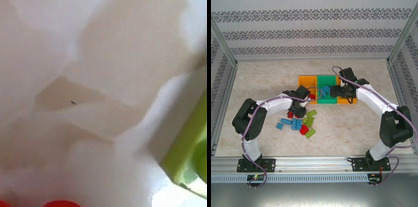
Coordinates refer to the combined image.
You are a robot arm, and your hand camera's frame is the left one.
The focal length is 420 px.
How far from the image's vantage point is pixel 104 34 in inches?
3.74

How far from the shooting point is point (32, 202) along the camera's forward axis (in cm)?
10.2

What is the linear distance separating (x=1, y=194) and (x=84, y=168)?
22mm

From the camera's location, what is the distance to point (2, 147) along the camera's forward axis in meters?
0.098

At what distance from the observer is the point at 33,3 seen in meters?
0.091

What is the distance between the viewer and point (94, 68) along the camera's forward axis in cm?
9.6

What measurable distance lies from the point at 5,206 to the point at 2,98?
25 mm

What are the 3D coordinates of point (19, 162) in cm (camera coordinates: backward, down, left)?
(-9.9, 1.4, 2.0)

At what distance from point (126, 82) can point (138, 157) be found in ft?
0.061

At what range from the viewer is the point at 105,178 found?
0.103 m

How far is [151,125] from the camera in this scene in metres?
0.101

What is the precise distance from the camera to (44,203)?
0.335 ft

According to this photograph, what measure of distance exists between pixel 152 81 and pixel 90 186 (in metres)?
0.029

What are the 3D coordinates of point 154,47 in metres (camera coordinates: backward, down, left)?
(-0.097, -0.013, -0.011)

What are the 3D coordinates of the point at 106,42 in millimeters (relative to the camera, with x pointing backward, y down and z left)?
(-95, -14, 0)

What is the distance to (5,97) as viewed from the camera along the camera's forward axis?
0.095 meters
